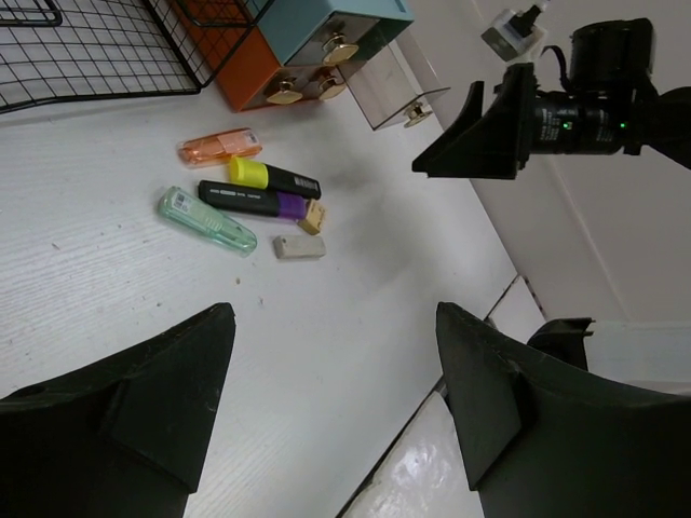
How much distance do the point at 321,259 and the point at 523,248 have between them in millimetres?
509

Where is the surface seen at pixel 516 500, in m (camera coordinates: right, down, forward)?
(0.032, 0.045, 0.081)

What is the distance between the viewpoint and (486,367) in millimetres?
95

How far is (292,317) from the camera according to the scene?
383 millimetres

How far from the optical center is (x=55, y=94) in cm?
30.0

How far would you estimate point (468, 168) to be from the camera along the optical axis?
0.397 meters

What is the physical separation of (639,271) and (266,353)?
66.9cm

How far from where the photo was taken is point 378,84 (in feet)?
1.440

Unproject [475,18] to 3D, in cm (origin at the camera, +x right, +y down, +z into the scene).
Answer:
(21.6, -41.8, 71.1)

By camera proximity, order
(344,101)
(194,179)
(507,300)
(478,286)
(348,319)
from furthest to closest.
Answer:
(507,300) > (478,286) > (344,101) > (348,319) > (194,179)

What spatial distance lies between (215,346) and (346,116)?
0.492 meters

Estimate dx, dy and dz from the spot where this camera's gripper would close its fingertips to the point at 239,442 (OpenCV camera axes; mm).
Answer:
(-74, 114, 158)

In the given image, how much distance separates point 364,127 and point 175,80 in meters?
0.277

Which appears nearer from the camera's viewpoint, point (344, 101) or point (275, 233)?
point (275, 233)

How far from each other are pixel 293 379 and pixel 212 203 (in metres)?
0.164

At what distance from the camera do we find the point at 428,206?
2.107 ft

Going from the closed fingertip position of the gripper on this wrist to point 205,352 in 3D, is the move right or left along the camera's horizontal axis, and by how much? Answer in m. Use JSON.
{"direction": "left", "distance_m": 0.036}

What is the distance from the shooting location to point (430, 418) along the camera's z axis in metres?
0.464

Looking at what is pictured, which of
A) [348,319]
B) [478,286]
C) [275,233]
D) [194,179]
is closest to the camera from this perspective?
[194,179]

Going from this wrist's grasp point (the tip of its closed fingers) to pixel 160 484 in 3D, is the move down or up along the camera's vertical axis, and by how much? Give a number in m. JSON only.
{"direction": "down", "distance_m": 0.032}

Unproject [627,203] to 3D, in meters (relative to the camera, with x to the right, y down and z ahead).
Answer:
(0.458, -0.101, 0.686)

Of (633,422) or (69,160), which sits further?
(69,160)

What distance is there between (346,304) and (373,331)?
0.044 meters

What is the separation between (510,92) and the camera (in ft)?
1.204

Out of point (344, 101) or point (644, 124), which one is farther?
point (344, 101)

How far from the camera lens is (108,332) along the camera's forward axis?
10.68 inches

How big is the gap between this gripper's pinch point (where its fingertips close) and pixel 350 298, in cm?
29.8
